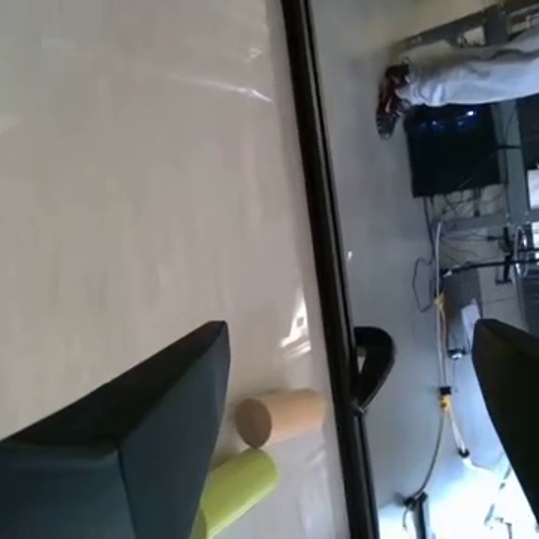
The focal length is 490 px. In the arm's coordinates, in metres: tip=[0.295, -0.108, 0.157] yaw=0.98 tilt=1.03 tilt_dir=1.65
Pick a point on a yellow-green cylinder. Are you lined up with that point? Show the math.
Yellow-green cylinder: at (234, 487)
Spot straight below the gripper: (13, 357)
Offset right in the image ≈ 0.119 m
Offset up in the image ≈ -0.071 m
Image right, in the arm's axes = (cos(yaw), sin(yaw)) = (cos(0.98), sin(0.98)) = (0.557, 0.830)
Image up, in the arm's axes = (-sin(yaw), cos(yaw)) = (-0.830, 0.557)
Move = offset right × image right + offset up × image up = 0.119 × (0.557, 0.830) + (-0.071) × (-0.830, 0.557) = (0.125, 0.059) m
Target = tip + move = (0.295, -0.108) + (0.125, 0.059) = (0.420, -0.049) m
Distance to move = √(0.125² + 0.059²) = 0.138 m
Lined up (within 0.02 m)? 0.138 ≥ 0.02, so no
